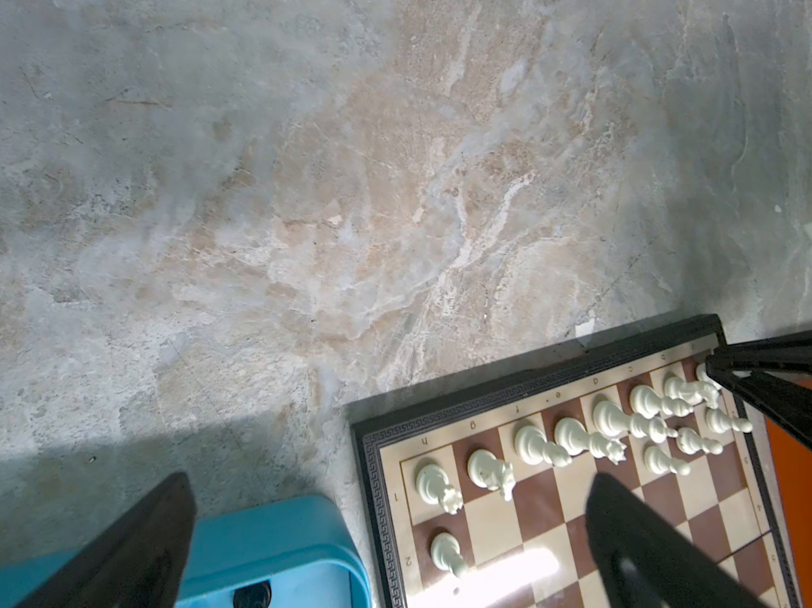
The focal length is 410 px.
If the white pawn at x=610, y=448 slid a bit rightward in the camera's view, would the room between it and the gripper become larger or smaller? larger
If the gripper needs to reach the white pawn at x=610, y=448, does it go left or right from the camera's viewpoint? right
